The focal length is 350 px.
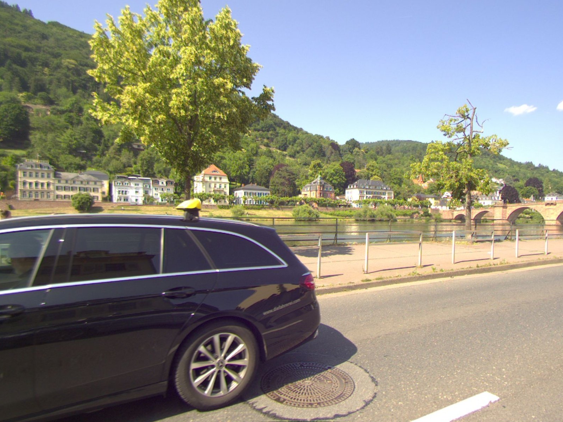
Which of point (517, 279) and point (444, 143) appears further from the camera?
point (444, 143)

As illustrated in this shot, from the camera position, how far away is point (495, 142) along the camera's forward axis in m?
15.1

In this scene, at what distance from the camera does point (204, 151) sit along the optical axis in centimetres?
946

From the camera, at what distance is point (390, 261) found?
9552mm

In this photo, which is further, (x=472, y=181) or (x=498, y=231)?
(x=498, y=231)

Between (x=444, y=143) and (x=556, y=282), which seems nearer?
(x=556, y=282)

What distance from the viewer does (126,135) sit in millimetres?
9817

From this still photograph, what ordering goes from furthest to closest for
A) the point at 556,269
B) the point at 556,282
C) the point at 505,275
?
the point at 556,269 > the point at 505,275 > the point at 556,282

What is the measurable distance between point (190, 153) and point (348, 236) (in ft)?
23.7

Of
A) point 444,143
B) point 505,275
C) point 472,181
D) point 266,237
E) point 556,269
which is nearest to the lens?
point 266,237

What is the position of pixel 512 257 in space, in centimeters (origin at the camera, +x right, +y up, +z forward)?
(729, -142, 1048)

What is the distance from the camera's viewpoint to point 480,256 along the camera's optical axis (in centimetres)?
1073

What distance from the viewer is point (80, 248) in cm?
312

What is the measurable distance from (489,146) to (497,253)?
5.11 metres

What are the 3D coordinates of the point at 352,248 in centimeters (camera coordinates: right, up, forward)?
(244, -126, 1179)

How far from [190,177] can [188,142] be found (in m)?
1.34

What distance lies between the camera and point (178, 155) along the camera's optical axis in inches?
478

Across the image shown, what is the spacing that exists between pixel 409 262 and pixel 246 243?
7.26 metres

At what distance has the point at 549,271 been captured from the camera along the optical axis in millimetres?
8949

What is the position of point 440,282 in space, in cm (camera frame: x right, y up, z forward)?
(358, -154, 755)

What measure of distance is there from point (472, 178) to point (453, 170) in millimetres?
917

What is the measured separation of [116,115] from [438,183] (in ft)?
46.9

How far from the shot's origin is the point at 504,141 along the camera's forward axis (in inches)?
574
